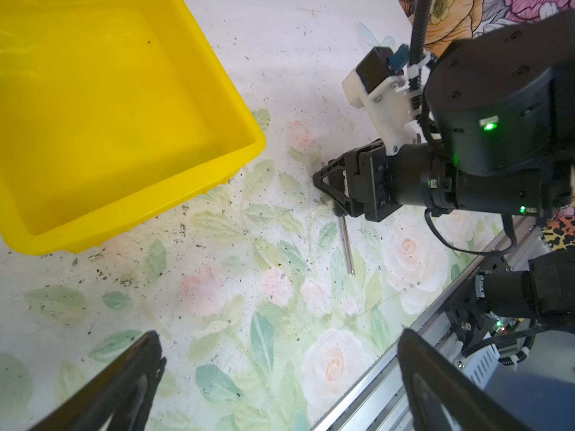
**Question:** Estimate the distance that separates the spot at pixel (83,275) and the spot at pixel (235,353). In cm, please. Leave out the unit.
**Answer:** 14.4

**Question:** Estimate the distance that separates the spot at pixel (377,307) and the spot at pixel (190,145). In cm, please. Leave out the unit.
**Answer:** 29.1

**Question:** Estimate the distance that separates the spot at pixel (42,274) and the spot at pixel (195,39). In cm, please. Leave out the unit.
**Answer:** 22.3

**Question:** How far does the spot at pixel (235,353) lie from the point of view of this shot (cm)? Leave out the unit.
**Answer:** 23.0

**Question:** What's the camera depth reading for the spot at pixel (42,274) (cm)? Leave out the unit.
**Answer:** 18.5

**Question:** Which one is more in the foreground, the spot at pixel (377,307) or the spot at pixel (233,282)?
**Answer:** spot at pixel (233,282)

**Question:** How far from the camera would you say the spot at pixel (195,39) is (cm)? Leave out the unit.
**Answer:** 21.6

